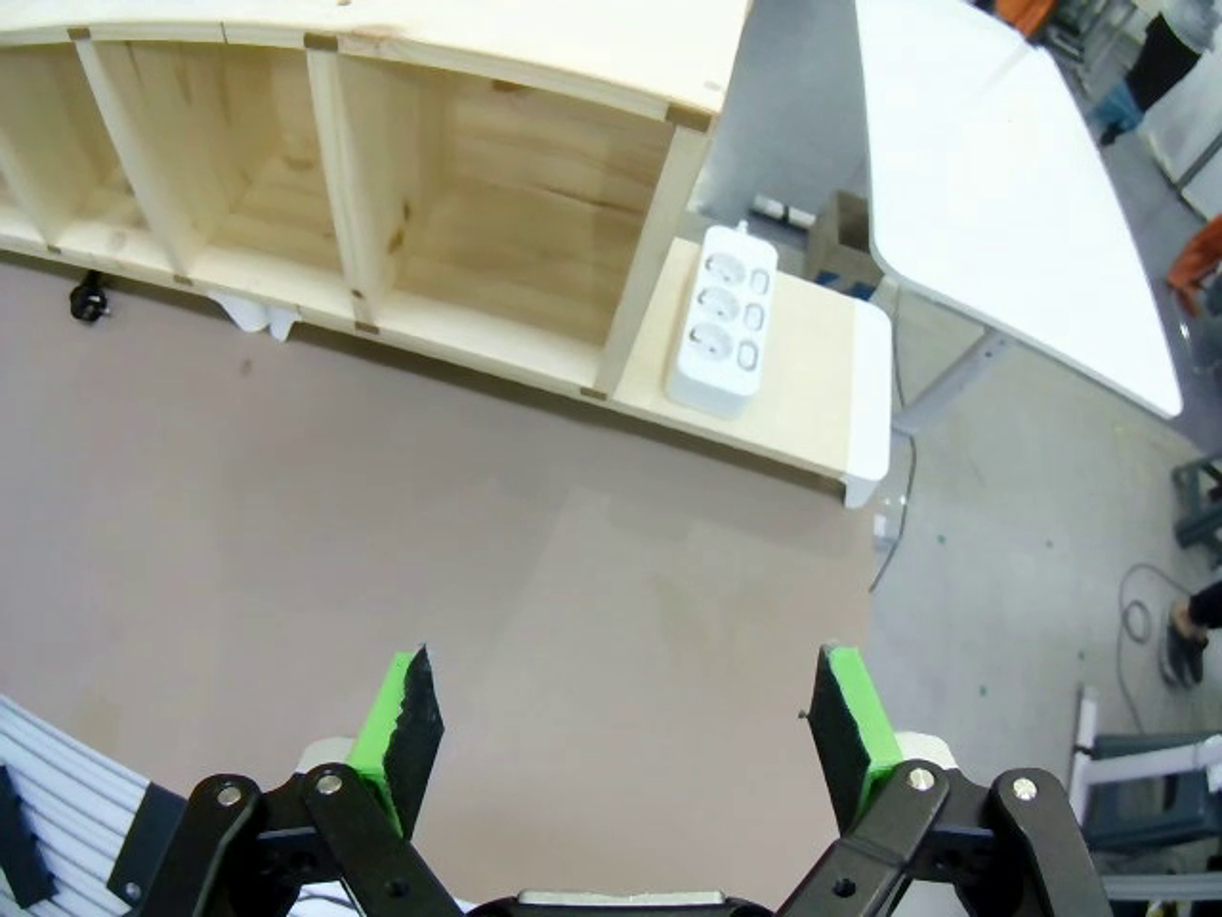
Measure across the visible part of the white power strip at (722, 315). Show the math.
True span ≈ 6.9 cm
Endpoints: (688, 307), (768, 328)
Span in pixels = √((768 - 688)² + (328 - 307)²) = 83 px
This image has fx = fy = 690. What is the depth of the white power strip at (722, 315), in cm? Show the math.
Distance from the camera = focal length × true span / span in pixels = 690 × 6.9 / 83 = 57.4 cm
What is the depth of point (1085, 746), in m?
1.463
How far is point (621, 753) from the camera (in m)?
0.492
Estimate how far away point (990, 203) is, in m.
0.891
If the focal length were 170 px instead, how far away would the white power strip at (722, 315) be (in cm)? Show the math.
Distance from the camera = focal length × true span / span in pixels = 170 × 6.9 / 83 = 14.1 cm
